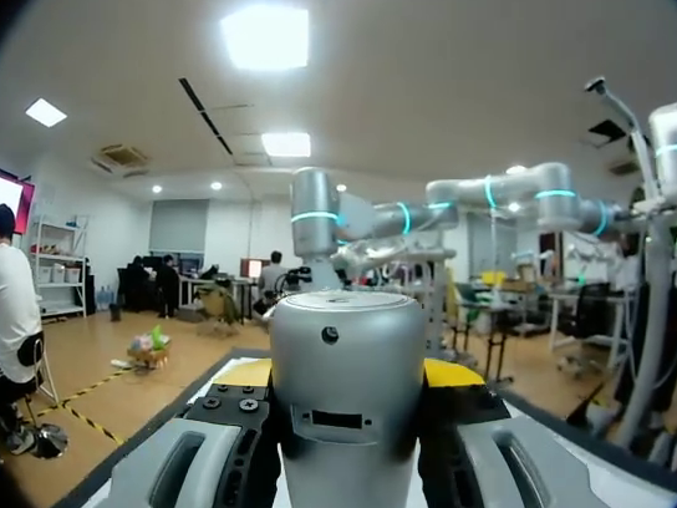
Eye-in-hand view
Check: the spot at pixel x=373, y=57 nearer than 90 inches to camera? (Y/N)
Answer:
Y
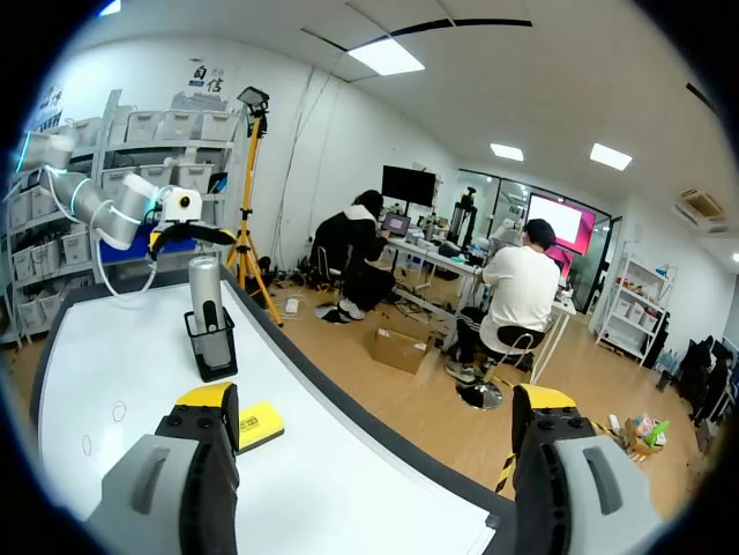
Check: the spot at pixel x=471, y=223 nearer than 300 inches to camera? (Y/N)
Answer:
Y
